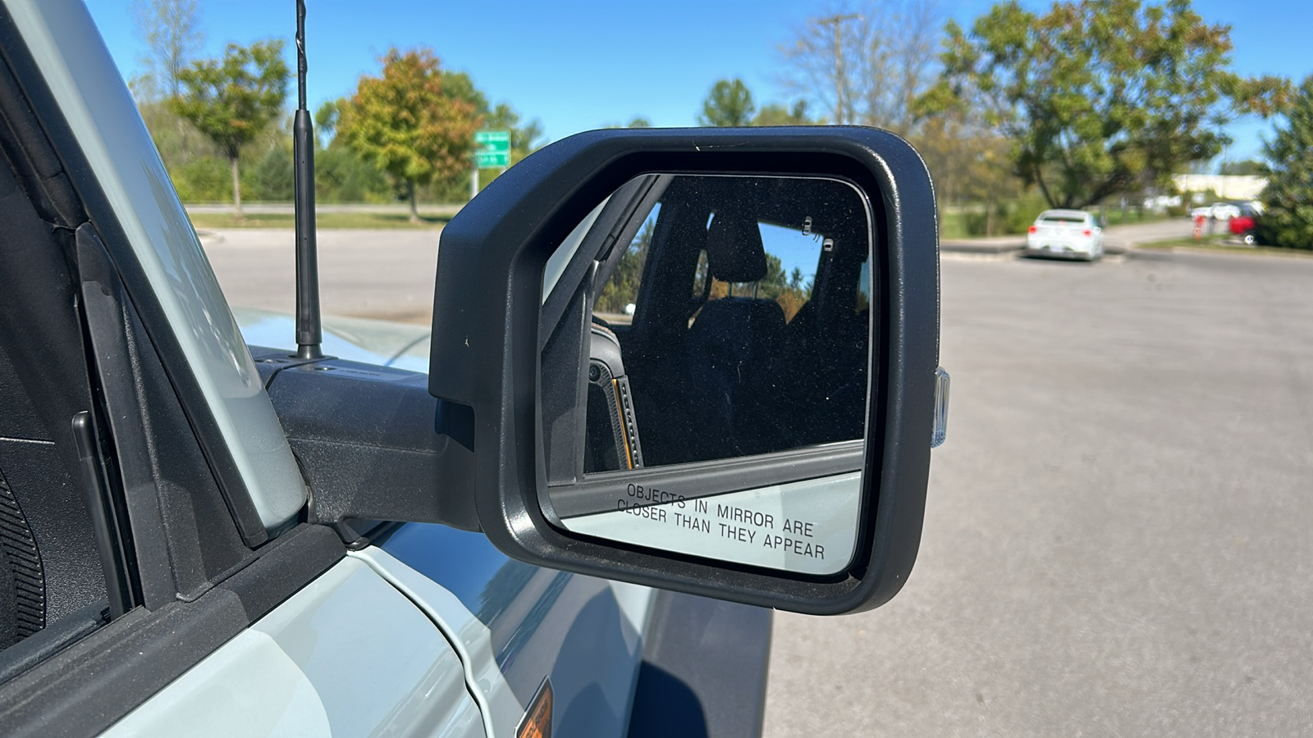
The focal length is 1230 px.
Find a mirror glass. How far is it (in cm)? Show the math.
Pixel: (715, 368)
Endpoints: (696, 553), (732, 179)
Size in pixels = √((732 − 696)² + (553 − 179)²) = 376 px
Physical size ≈ 19.1 cm
Distance from the camera = focal length × physical size ÷ size in pixels = 1230 × 19.1 ÷ 376 = 62.5 cm
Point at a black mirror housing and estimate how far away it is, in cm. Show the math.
Pixel: (511, 347)
Endpoints: (436, 299), (932, 390)
Size in pixels = √((932 − 436)² + (390 − 299)²) = 504 px
Physical size ≈ 24.1 cm
Distance from the camera = focal length × physical size ÷ size in pixels = 1230 × 24.1 ÷ 504 = 58.8 cm
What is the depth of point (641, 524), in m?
0.634
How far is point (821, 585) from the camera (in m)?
0.601
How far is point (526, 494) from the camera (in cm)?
63.0
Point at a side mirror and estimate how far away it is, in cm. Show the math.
Pixel: (702, 360)
Endpoints: (437, 273), (938, 435)
Size in pixels = √((938 − 437)² + (435 − 273)²) = 527 px
Physical size ≈ 26.2 cm
Distance from the camera = focal length × physical size ÷ size in pixels = 1230 × 26.2 ÷ 527 = 61.1 cm
